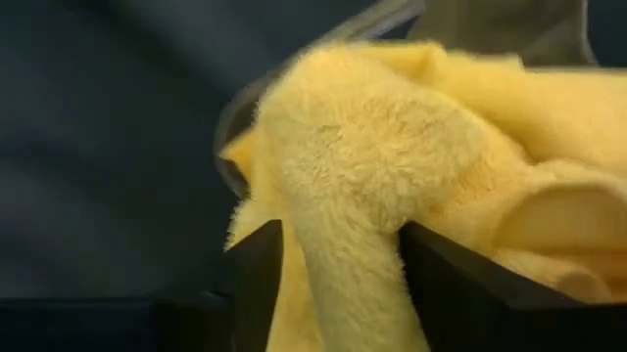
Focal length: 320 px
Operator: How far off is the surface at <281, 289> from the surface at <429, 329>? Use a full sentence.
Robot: The distance of the surface at <429, 329> from the surface at <281, 289> is about 0.049 m.
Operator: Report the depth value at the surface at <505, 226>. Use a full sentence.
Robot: In camera coordinates, the surface at <505, 226> has a depth of 0.097 m.
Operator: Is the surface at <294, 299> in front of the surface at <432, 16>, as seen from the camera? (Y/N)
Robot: Y
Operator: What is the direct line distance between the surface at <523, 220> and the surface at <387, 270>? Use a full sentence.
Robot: The estimated distance from the surface at <387, 270> to the surface at <523, 220> is 0.046 m.
